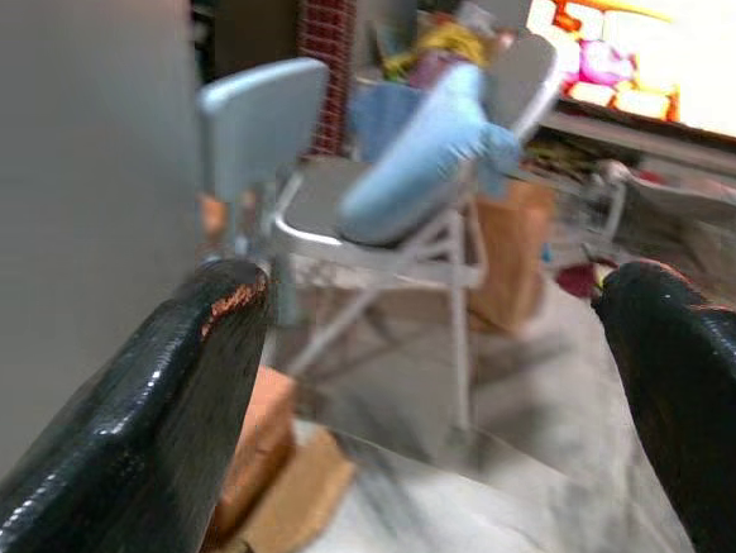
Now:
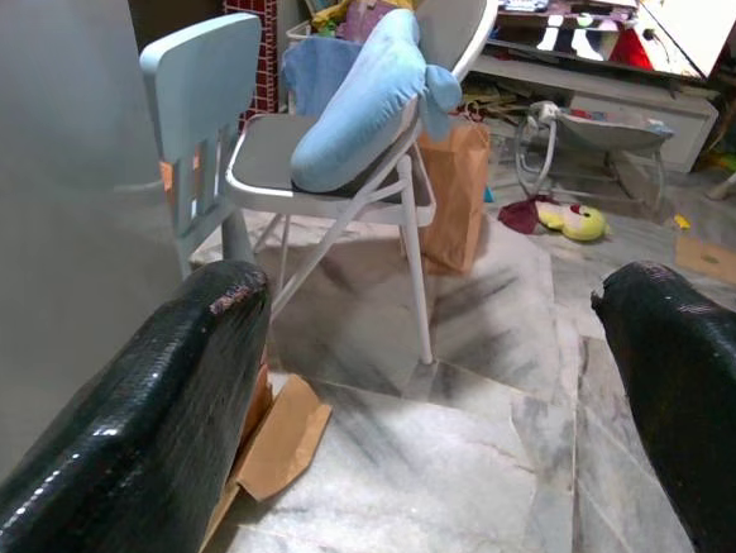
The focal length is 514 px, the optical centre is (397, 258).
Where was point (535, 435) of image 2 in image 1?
[574, 530]
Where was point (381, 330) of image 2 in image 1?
[417, 388]
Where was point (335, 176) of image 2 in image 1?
[381, 228]
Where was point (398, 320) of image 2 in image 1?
[437, 379]
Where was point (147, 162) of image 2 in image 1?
[192, 202]
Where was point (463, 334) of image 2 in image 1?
[504, 402]
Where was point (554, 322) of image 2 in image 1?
[605, 399]
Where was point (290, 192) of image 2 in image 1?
[334, 240]
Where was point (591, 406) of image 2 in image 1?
[640, 503]
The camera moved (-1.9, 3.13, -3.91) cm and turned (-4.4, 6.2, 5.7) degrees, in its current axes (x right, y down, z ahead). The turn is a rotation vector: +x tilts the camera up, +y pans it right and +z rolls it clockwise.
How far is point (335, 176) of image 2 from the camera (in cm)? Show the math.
In image 1: (381, 228)
Lens distortion: small
With the camera's turn undone = (381, 228) rotated by (4.4, -6.2, -5.7) degrees = (320, 192)
Disparity in y = 192 − 176 = 16 px
Pixels from centre = 192 − 258 = -66 px
Depth = (focal length × move down − pixels from centre × move ahead) / disparity = (514 × 3.13 − (-66) × (-3.91)) / 16 = (1608.82 − 258.06) / 16 = 1350.76 / 16 = 84.4 cm
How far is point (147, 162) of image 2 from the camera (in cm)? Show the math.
In image 1: (192, 202)
Lens distortion: small
With the camera's turn undone = (192, 202) rotated by (4.4, -6.2, -5.7) degrees = (115, 183)
Disparity in x = 115 − 147 = -32 px
Pixels from centre = 115 − 397 = -282 px
Depth = (focal length × move right − pixels from centre × move ahead) / disparity = (514 × (-1.9) − (-282) × (-3.91)) / (-32) = (-976.6 − 1102.62) / (-32) = -2079.22 / (-32) = 65.0 cm
